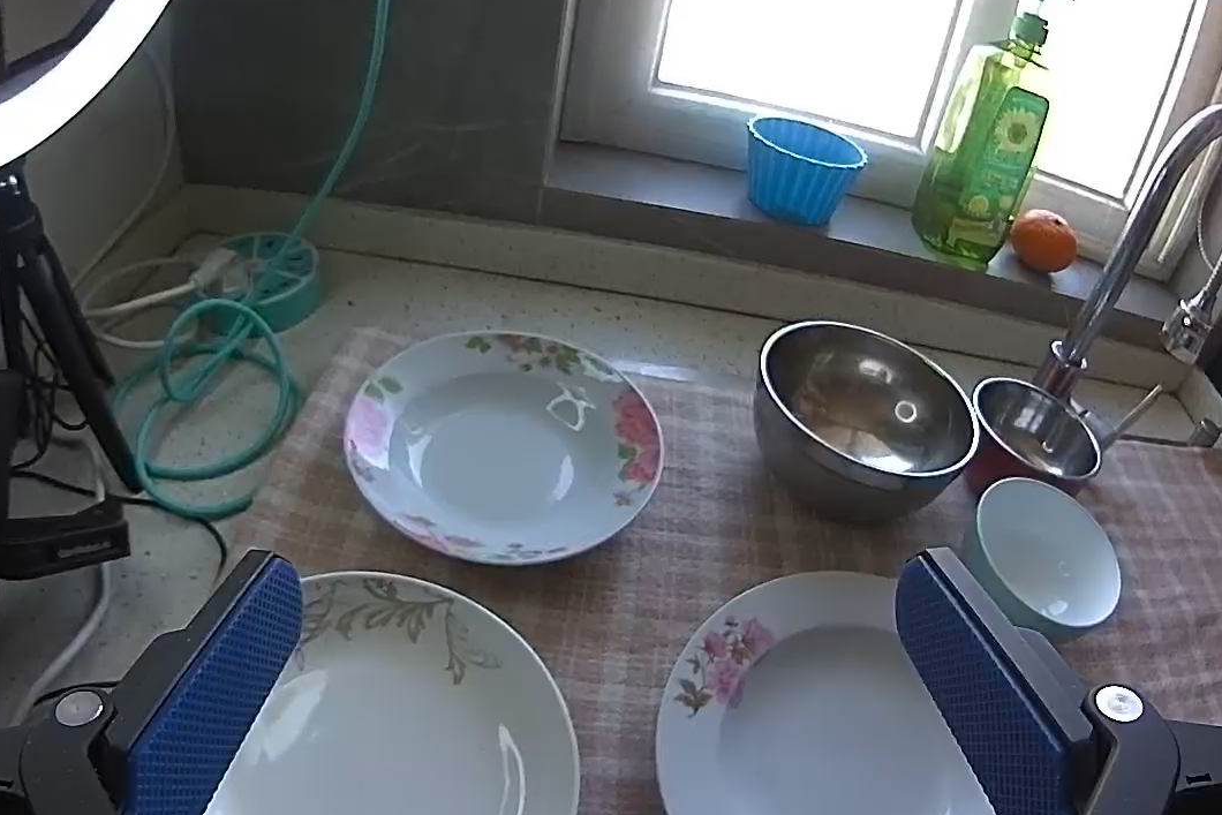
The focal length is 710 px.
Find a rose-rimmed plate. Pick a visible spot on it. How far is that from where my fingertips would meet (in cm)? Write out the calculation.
Where the fingertips would meet: at (601, 531), depth ≈ 13.1 cm
Rose-rimmed plate: at (496, 447), depth ≈ 42.1 cm
Forward = object depth - fingertip depth = 42.1 - 13.1 = 29.0 cm
Right of the fingertips ≈ -6.4 cm
Down from the fingertips ≈ 2.6 cm
Straight-line distance = √(forward² + right² + down²) = √(29.0² + (-6.4)² + 2.6²) = 29.8 cm
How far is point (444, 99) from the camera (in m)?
0.549
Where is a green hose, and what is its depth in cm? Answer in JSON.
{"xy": [188, 364], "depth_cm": 47.2}
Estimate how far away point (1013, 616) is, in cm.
30.8
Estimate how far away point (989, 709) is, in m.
0.074
